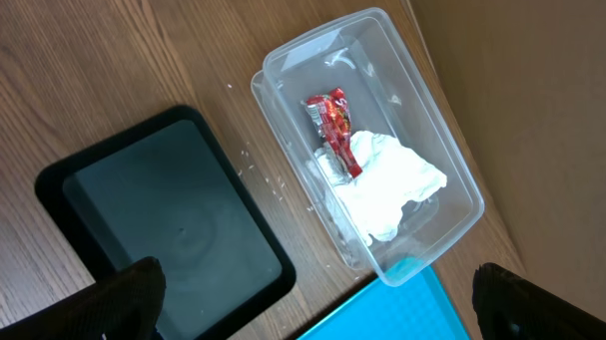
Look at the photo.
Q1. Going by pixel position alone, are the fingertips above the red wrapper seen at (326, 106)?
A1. No.

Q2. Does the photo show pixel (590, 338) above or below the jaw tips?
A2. Pixel (590, 338) appears below the jaw tips in the photo.

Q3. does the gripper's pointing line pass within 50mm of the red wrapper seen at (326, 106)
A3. No.

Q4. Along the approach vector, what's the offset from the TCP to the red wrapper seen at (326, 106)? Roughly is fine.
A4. Close to 15in.

